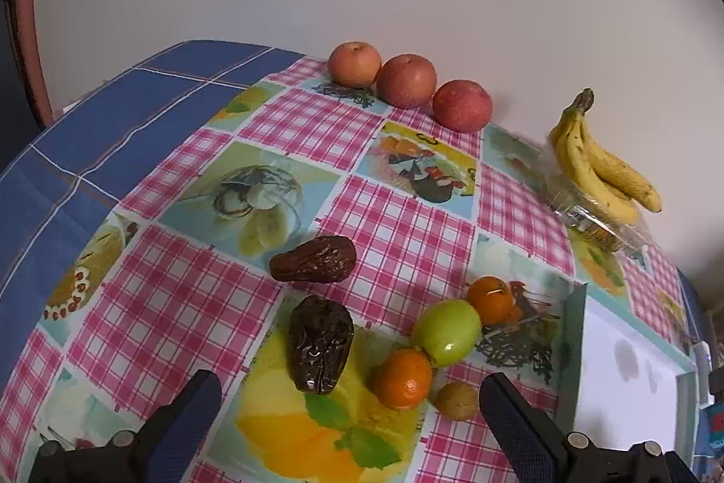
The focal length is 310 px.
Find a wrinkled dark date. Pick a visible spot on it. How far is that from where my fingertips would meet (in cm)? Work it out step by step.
Where the fingertips would meet: at (347, 362), depth ≈ 13.1 cm
Wrinkled dark date: at (321, 344), depth ≈ 16.3 cm
Forward = object depth − fingertip depth = 16.3 − 13.1 = 3.2 cm
Right of the fingertips ≈ -1.4 cm
Down from the fingertips ≈ -0.1 cm
Total distance = √(forward² + right² + down²) = √(3.2² + (-1.4)² + (-0.1)²) = 3.5 cm
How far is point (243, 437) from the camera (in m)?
0.15
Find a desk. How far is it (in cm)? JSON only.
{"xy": [201, 279], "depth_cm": 19.4}
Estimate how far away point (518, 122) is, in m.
0.38
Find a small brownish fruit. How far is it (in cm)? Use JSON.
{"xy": [455, 401], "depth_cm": 16.6}
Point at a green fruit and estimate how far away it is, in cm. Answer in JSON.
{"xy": [447, 333], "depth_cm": 17.2}
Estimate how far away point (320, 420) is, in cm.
16.7
